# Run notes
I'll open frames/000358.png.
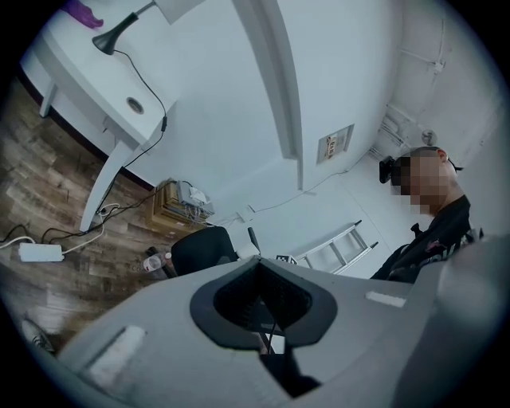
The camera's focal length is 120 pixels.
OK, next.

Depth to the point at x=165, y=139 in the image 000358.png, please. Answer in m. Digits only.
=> 0.66
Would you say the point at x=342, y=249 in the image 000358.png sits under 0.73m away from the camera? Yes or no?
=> no
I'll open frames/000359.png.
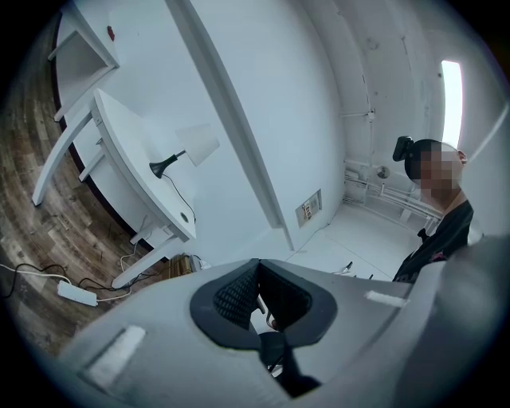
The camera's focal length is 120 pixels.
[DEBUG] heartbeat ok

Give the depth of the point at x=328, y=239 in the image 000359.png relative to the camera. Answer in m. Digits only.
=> 1.93
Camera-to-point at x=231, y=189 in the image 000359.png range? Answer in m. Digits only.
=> 1.16
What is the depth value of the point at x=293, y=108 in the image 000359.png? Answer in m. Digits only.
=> 1.01
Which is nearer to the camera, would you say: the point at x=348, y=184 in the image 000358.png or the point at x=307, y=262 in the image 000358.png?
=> point at x=307, y=262 in the image 000358.png
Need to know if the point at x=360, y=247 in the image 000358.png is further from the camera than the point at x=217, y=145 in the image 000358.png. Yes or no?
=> yes
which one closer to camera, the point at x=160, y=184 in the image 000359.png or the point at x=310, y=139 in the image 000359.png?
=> point at x=160, y=184 in the image 000359.png
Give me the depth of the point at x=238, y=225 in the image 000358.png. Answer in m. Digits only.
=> 1.83
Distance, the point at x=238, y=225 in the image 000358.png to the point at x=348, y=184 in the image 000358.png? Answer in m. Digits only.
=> 1.87
